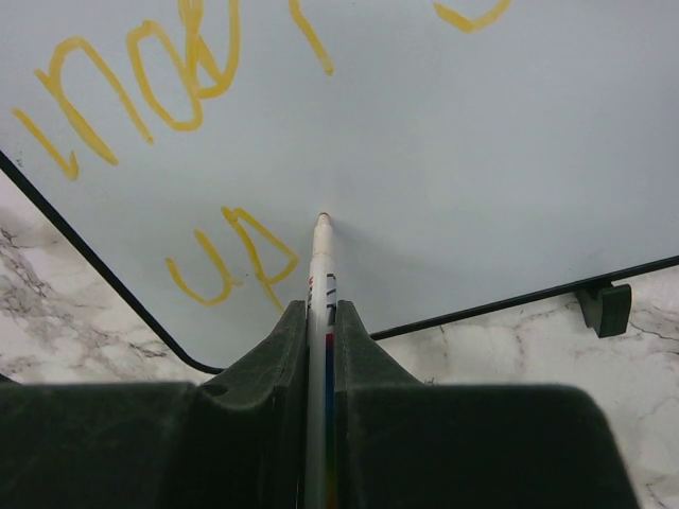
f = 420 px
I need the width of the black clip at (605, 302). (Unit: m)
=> 0.024 m
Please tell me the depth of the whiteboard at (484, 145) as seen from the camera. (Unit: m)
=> 0.162 m
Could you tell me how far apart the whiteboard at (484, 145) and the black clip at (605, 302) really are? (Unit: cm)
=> 9.6 cm
